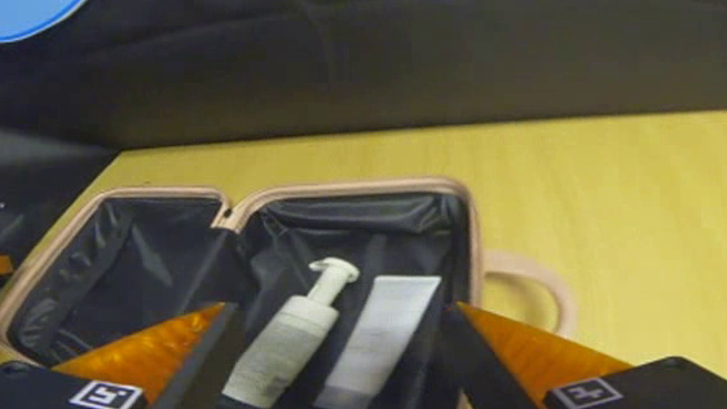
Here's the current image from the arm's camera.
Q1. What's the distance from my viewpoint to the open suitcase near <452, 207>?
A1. The open suitcase near <452, 207> sits about 35.4 centimeters away.

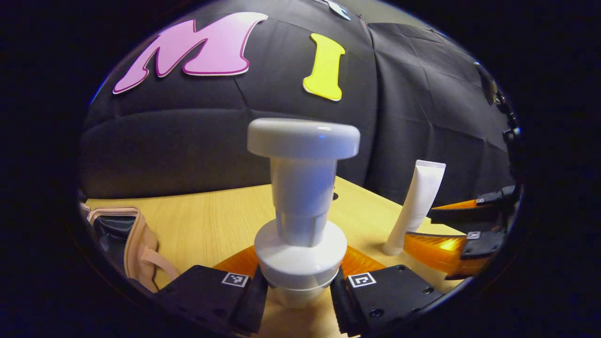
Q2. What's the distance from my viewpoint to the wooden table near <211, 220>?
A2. The wooden table near <211, 220> sits about 26.5 centimeters away.

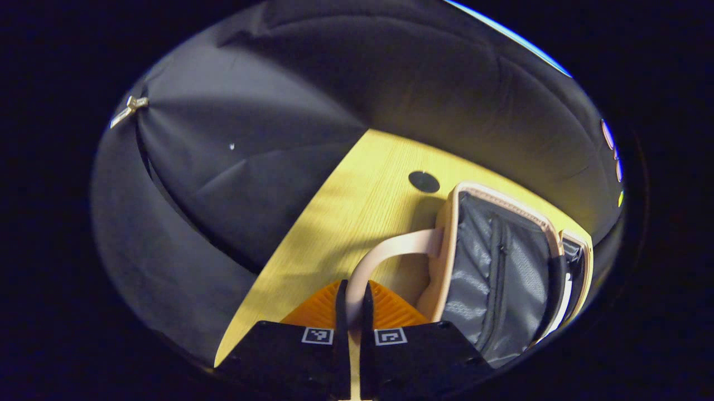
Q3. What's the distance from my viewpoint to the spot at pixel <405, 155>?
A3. The spot at pixel <405, 155> sits about 30.3 centimeters away.

